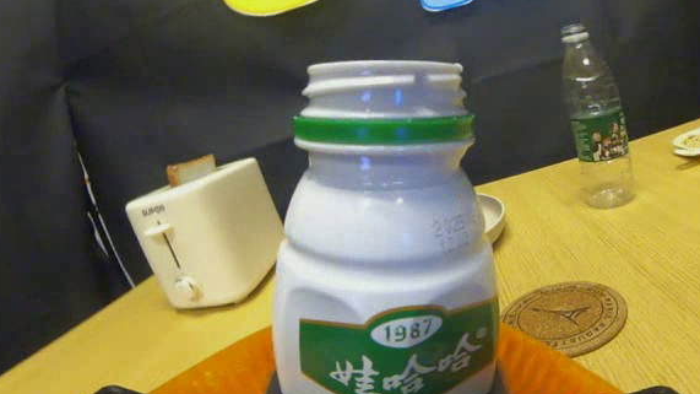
farther from camera: the white toaster at (x=206, y=235) or the round brown coaster at (x=565, y=316)?
The white toaster is the farther one.
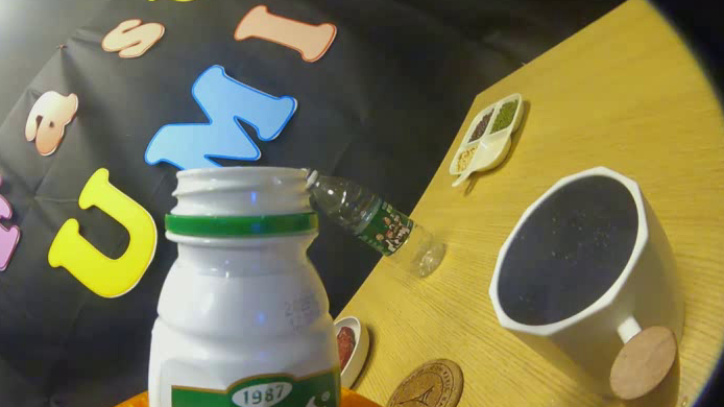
farther from camera: the white plastic bottle at (x=245, y=350) or the small dish at (x=350, y=346)?
The small dish is the farther one.
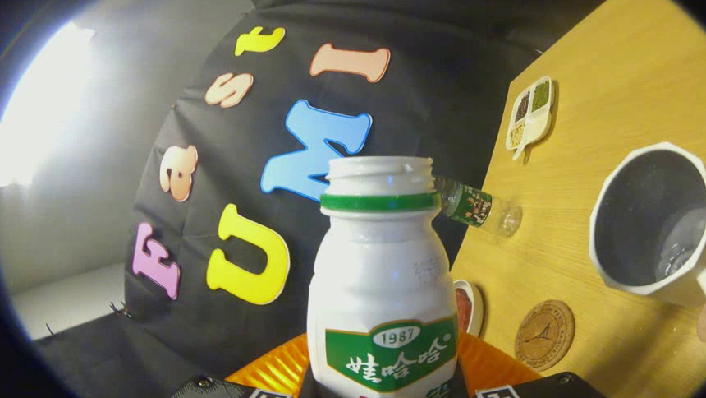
farther from camera: the round brown coaster at (x=544, y=335) or pixel (x=589, y=308)?
The round brown coaster at (x=544, y=335) is the farther one.
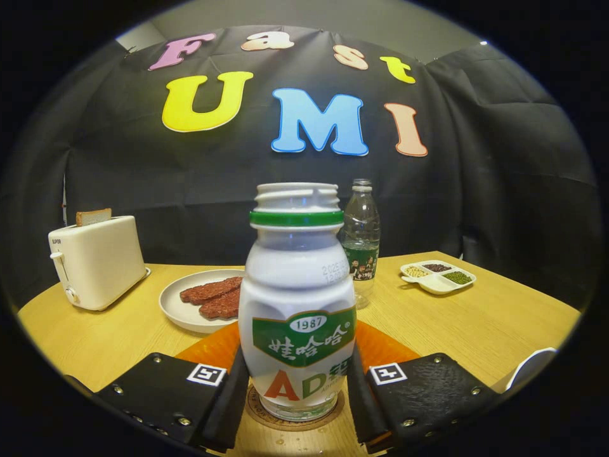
farther from camera: pixel (x=281, y=176) or pixel (x=437, y=313)?
Pixel (x=281, y=176) is the farther one.
